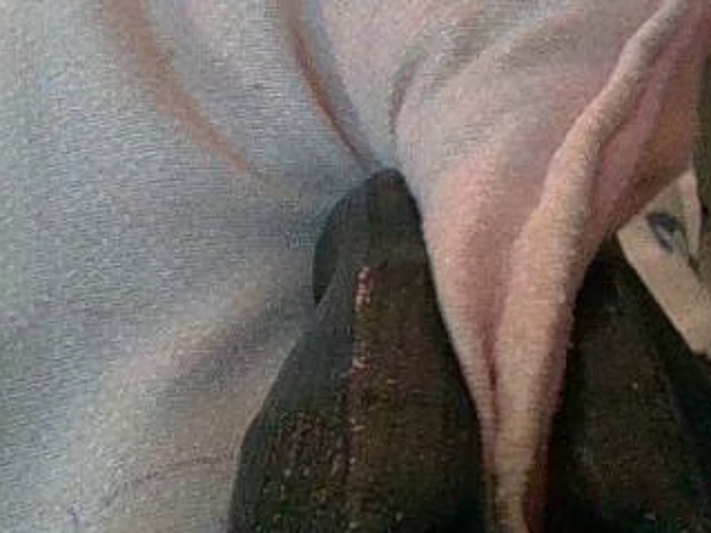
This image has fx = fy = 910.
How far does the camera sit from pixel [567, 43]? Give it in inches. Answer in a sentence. From where the picture was taken, pixel [567, 43] is about 3 inches away.
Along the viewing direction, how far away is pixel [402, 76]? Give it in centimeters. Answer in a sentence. The z-distance from the camera to pixel [402, 76] is 9 centimeters.
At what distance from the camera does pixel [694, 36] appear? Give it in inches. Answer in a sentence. The range from the camera to pixel [694, 36] is 3 inches.
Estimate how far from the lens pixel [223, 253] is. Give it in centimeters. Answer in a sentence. The camera is separated from pixel [223, 253] by 10 centimeters.
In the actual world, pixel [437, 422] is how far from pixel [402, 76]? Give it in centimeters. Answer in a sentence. Pixel [437, 422] and pixel [402, 76] are 4 centimeters apart.
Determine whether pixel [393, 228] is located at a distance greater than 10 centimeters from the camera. No
